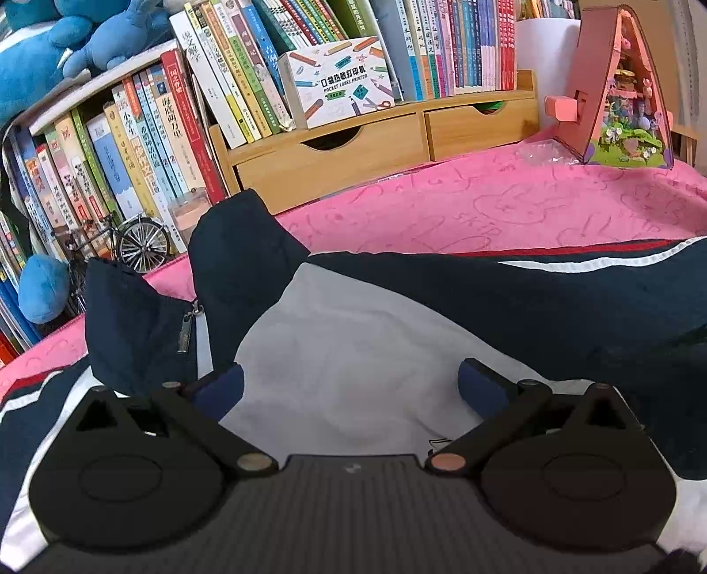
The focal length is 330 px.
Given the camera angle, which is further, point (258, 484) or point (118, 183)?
point (118, 183)

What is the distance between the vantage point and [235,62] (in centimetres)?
31.2

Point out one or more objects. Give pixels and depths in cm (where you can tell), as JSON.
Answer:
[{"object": "pink blanket", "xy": [508, 207], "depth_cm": 27.9}, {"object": "model bicycle", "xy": [128, 243], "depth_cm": 32.1}, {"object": "pink toy house", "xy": [618, 88]}]

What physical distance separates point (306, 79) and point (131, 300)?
278 millimetres

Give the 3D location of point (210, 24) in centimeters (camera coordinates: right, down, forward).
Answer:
(-16.9, -31.3, 27.4)

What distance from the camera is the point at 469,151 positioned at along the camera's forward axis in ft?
1.33

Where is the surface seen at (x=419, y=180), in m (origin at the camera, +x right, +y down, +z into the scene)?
(0.077, -0.120, 0.359)

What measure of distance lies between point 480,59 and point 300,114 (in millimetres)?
315

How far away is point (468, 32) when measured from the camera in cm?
36.8

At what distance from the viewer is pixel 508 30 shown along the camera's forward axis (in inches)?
14.69

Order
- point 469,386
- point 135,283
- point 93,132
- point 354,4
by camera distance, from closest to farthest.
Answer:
point 469,386 < point 135,283 < point 93,132 < point 354,4

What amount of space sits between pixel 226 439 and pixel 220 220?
17.5 cm

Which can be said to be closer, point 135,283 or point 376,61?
point 135,283

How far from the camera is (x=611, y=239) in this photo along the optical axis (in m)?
0.21

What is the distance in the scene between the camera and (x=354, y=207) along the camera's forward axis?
0.34m

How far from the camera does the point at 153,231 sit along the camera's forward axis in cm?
33.5

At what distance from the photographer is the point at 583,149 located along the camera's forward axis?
326mm

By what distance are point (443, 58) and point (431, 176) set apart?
0.19 m
